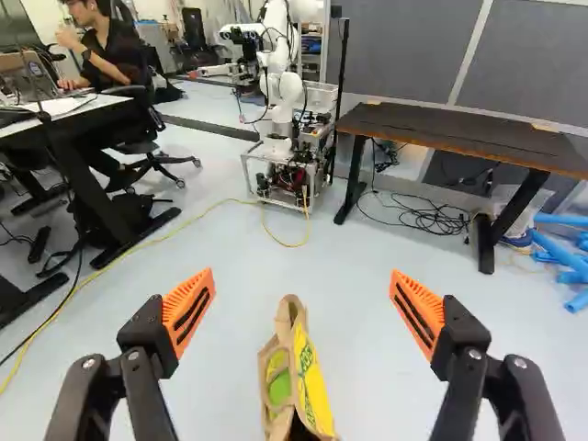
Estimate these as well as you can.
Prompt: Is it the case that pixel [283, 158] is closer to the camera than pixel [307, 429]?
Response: no

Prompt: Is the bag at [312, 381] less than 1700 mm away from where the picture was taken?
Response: yes

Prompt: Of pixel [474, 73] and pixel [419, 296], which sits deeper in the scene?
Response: Pixel [474, 73] is deeper.

